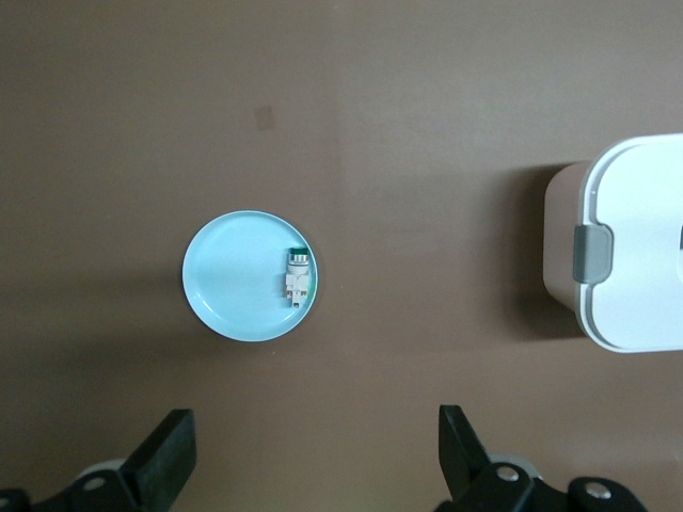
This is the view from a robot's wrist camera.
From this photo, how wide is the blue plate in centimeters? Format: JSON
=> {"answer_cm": 18.4}
